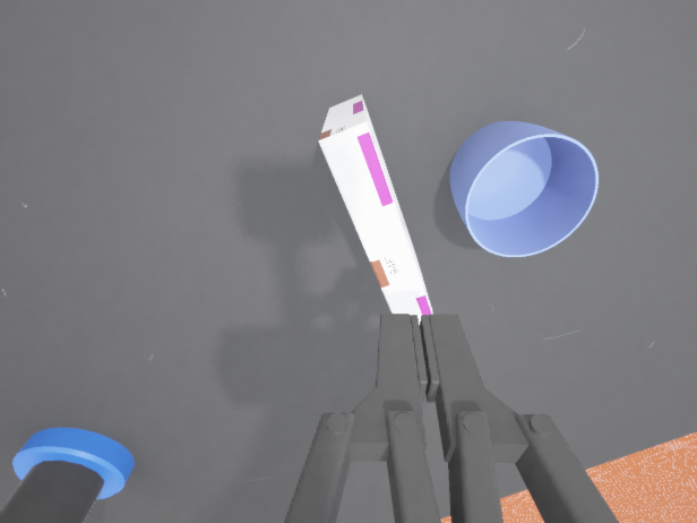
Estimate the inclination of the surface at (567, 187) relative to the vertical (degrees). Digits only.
3

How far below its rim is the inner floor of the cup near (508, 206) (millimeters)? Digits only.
36

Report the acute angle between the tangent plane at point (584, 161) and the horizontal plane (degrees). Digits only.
89

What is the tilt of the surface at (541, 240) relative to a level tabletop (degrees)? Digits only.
90

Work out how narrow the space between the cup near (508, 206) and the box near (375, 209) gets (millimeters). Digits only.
27

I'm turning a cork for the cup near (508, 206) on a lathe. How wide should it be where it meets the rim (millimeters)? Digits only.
54

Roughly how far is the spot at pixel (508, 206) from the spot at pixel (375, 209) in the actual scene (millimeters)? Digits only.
101

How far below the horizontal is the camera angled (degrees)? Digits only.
58

